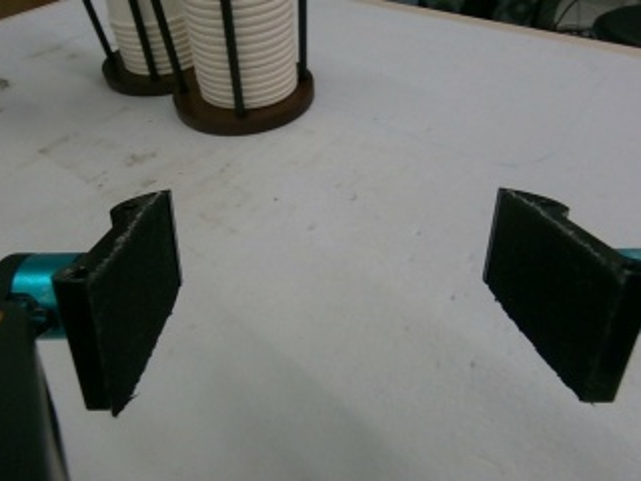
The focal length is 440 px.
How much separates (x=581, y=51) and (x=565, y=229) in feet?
1.174

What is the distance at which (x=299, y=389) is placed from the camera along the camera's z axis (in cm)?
16.8

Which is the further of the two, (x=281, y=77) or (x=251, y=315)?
(x=281, y=77)

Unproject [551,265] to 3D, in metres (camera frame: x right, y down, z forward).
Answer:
(0.046, 0.005, 0.089)

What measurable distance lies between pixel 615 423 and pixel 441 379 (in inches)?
2.32

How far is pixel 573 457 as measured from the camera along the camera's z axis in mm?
149

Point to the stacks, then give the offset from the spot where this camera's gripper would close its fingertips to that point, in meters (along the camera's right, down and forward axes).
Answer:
(245, 45), offset (-0.050, -0.131, 0.156)

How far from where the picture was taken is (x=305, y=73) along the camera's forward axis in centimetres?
32.3

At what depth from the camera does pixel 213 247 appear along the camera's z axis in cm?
22.3

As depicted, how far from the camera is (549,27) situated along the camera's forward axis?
1.626 meters

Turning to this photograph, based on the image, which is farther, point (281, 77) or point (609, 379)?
point (281, 77)

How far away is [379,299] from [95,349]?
142 mm

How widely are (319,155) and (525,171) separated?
0.122 m

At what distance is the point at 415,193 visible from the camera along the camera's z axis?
24.7cm

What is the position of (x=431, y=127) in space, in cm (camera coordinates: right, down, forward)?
(7.3, -7.5, 29.3)

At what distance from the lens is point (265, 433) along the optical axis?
15.6 centimetres

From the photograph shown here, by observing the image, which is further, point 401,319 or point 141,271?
point 401,319

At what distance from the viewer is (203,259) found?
0.217m
